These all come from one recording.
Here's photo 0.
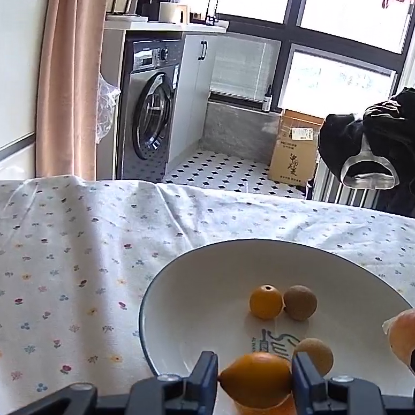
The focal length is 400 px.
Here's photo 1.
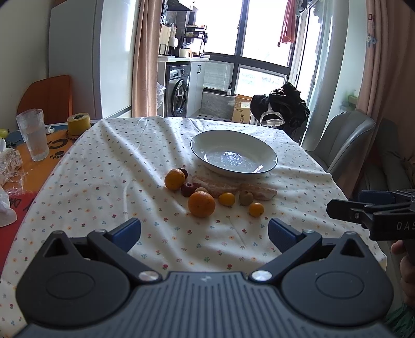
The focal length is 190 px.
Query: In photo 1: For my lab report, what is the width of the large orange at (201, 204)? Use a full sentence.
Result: For the large orange at (201, 204), the width is 4.4 cm.
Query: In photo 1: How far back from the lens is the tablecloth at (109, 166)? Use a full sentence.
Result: The tablecloth at (109, 166) sits 39.0 cm from the camera.
